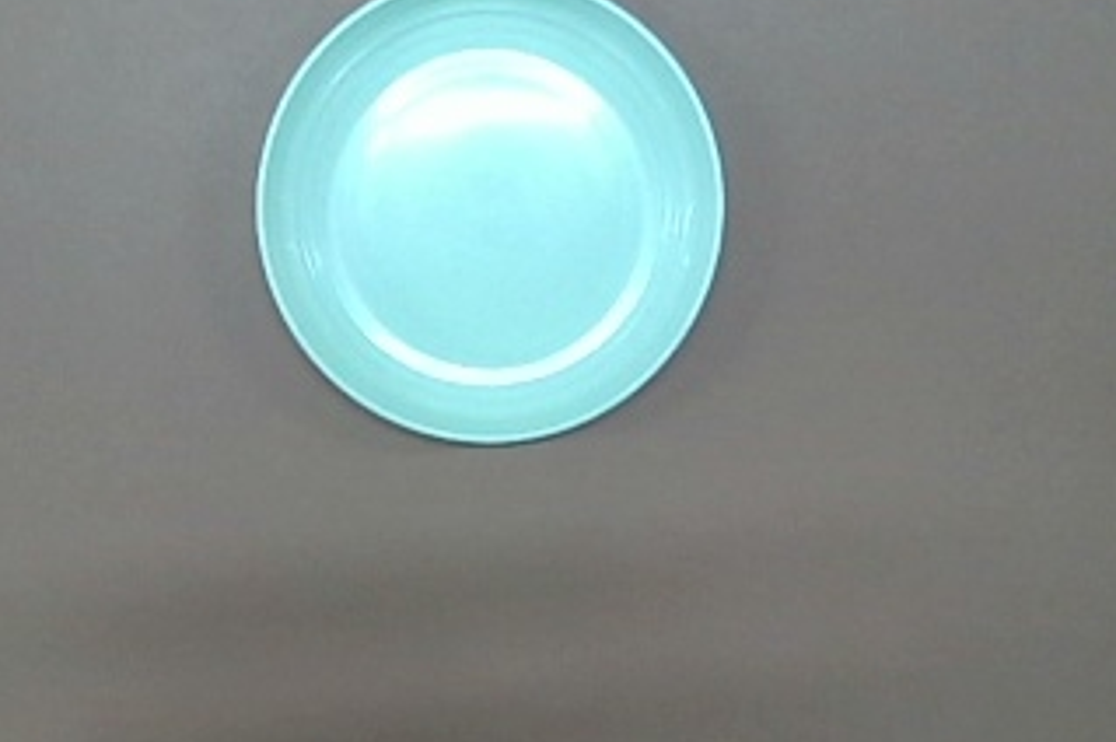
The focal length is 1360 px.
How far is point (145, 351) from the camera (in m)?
0.606
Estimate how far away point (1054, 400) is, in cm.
61.8
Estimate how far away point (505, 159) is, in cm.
59.0
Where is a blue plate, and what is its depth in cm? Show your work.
Location: (491, 166)
Edge pixels: (260, 173), (717, 238)
Size in the image = √((717 - 260)² + (238 - 173)²) = 462 px
Real size ≈ 19.6 cm
Distance = focal length × real size / size in the image = 1360 × 19.6 / 462 = 57.7 cm
